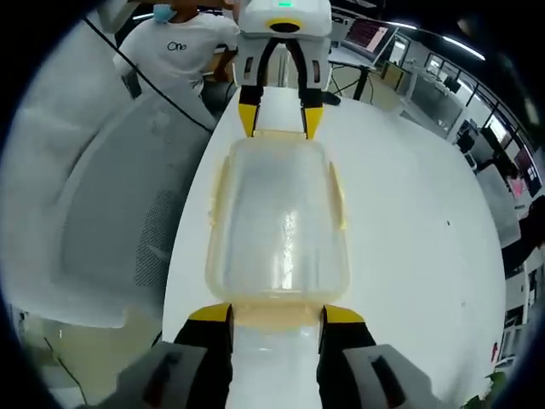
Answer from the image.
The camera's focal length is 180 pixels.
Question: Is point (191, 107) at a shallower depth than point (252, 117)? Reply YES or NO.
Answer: NO

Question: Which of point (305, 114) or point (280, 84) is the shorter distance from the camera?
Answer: point (305, 114)

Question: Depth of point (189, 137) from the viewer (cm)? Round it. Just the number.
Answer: 33

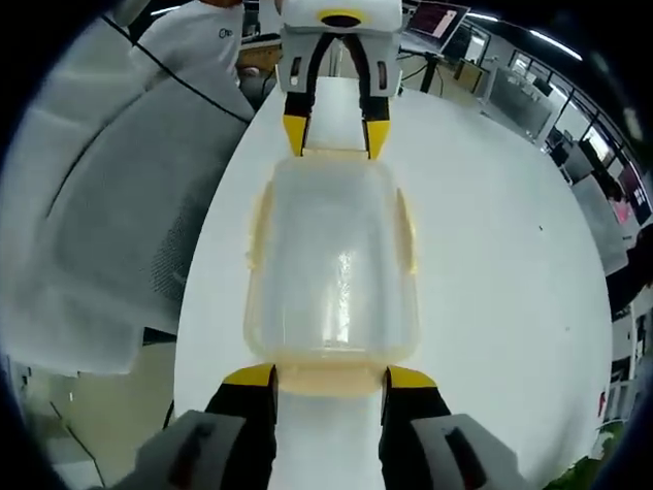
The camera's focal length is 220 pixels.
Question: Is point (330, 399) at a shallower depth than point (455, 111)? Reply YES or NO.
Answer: YES

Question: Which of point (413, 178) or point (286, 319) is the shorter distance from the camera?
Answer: point (286, 319)

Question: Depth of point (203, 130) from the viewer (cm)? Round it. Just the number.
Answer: 28

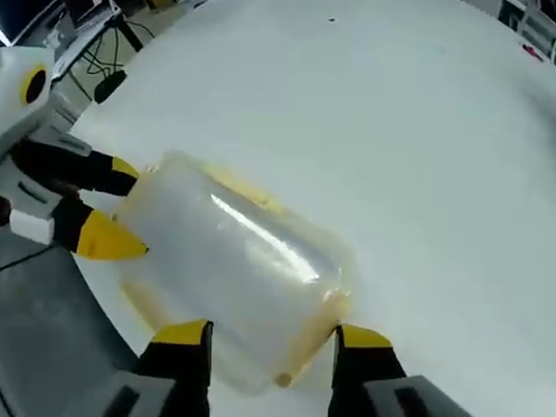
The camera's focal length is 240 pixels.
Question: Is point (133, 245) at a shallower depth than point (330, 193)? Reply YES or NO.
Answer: YES

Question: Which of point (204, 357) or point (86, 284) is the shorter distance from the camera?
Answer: point (204, 357)

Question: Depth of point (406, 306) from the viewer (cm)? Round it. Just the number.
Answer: 17

